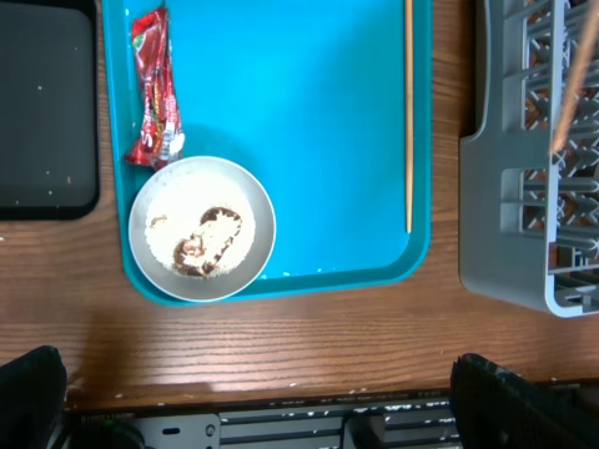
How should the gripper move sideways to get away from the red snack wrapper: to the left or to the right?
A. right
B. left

A.

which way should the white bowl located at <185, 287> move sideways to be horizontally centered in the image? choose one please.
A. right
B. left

A.

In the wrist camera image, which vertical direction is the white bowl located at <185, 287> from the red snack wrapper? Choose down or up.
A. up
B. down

B.

